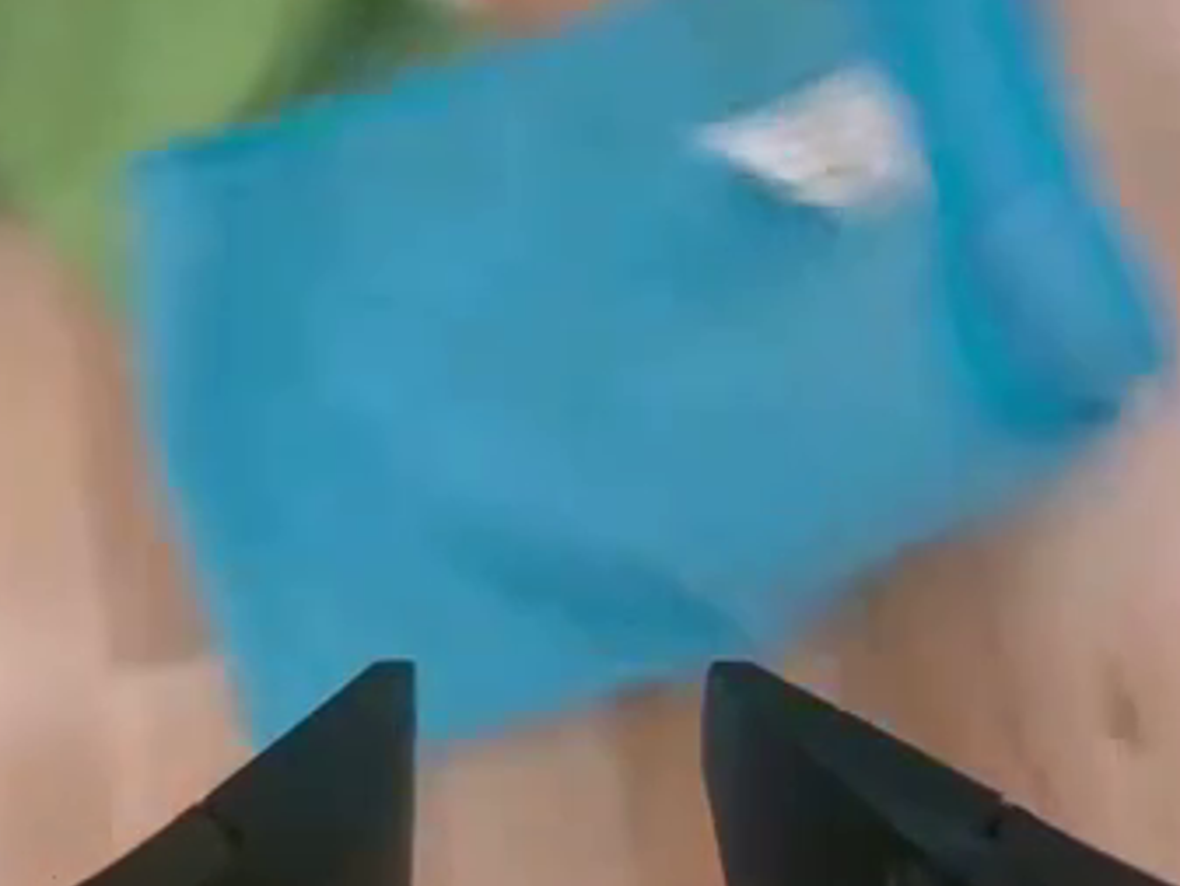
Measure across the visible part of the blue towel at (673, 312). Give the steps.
True size ≈ 18.7 cm
Edges: (185, 519), (1072, 144)
Size in the image = √((1072 − 185)² + (519 − 144)²) = 963 px
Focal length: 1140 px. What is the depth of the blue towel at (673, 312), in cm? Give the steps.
Distance from the camera = focal length × true size ÷ size in the image = 1140 × 18.7 ÷ 963 = 22.1 cm
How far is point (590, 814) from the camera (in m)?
0.24
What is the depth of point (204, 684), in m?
0.29
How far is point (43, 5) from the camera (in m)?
0.30
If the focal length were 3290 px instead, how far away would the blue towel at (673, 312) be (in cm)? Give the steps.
Distance from the camera = focal length × true size ÷ size in the image = 3290 × 18.7 ÷ 963 = 63.9 cm
